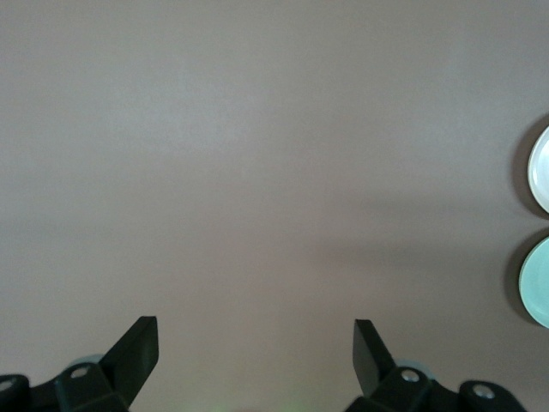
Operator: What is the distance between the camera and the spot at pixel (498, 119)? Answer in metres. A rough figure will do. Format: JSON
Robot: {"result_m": 0.56}
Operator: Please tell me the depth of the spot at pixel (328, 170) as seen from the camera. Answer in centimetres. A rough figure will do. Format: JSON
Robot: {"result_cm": 59}
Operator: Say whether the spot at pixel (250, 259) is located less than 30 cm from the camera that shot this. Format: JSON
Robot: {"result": false}
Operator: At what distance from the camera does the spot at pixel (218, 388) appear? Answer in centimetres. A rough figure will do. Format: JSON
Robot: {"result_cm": 67}
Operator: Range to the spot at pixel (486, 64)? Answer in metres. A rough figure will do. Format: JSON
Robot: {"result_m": 0.55}
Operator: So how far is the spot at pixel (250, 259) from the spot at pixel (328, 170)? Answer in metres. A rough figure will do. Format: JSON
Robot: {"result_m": 0.22}
